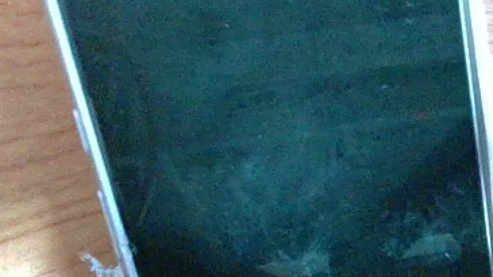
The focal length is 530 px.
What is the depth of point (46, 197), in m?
0.084
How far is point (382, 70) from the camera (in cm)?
9.0
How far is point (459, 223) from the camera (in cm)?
10.2
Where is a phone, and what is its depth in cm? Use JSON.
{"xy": [269, 30], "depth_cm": 8.3}
